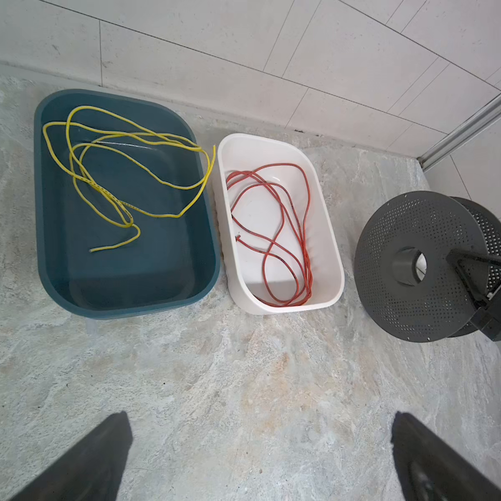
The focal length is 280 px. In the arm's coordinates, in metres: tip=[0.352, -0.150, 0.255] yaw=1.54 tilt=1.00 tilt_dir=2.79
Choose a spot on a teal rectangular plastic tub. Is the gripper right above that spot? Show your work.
Teal rectangular plastic tub: pixel (41, 195)
Going straight down, the gripper lands at: (154, 420)
Error right in the image ≈ -0.134 m
Error up in the image ≈ 0.173 m
Image right, in the arm's axes = (cos(yaw), sin(yaw)) = (cos(1.54), sin(1.54)) = (0.031, 1.000)
Image up, in the arm's axes = (-sin(yaw), cos(yaw)) = (-1.000, 0.031)
Move = error right * image right + error up * image up = -0.134 * (0.031, 1.000) + 0.173 * (-1.000, 0.031) = (-0.177, -0.129) m
New position = tip + move = (0.352, -0.150) + (-0.177, -0.129) = (0.175, -0.279) m
Distance to move = sqrt((-0.177)^2 + (-0.129)^2) = 0.219 m
Lined up (within 0.02 m)? 0.219 >= 0.02, so no
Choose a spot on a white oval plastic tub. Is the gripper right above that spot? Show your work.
White oval plastic tub: pixel (322, 217)
Going straight down, the gripper lands at: (154, 420)
Error right in the image ≈ 0.193 m
Error up in the image ≈ 0.251 m
Image right, in the arm's axes = (cos(yaw), sin(yaw)) = (cos(1.54), sin(1.54)) = (0.031, 1.000)
Image up, in the arm's axes = (-sin(yaw), cos(yaw)) = (-1.000, 0.031)
Move = error right * image right + error up * image up = 0.193 * (0.031, 1.000) + 0.251 * (-1.000, 0.031) = (-0.245, 0.201) m
New position = tip + move = (0.352, -0.150) + (-0.245, 0.201) = (0.107, 0.051) m
Distance to move = sqrt((-0.245)^2 + 0.201^2) = 0.317 m
Lined up (within 0.02 m)? 0.317 >= 0.02, so no
